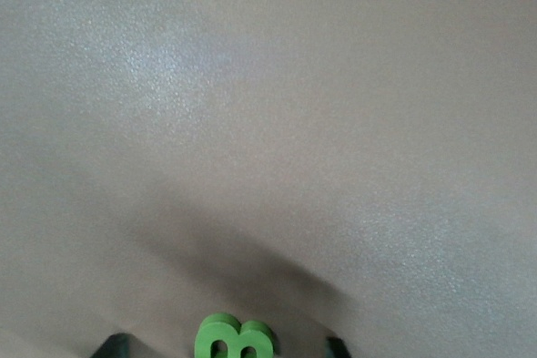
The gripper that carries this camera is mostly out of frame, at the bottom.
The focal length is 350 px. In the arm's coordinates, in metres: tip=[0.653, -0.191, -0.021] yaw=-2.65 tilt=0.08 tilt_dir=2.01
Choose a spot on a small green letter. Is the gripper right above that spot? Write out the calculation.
Small green letter: pixel (232, 351)
Going straight down, the gripper lands at: (226, 356)
Gap right in the picture ≈ 0.004 m
Gap up in the picture ≈ 0.016 m
Picture right, in the arm's axes = (cos(yaw), sin(yaw)) = (cos(-2.65), sin(-2.65)) = (-0.882, -0.472)
Picture up, in the arm's axes = (-sin(yaw), cos(yaw)) = (0.472, -0.882)
Move = gap right · picture right + gap up · picture up = 0.004 · (-0.882, -0.472) + 0.016 · (0.472, -0.882) = (0.004, -0.016) m
Target = tip + move = (0.653, -0.191) + (0.004, -0.016) = (0.657, -0.207) m
Distance to move = √(0.004² + (-0.016)²) = 0.016 m
Lined up (within 0.02 m)? 0.016 < 0.02, so yes
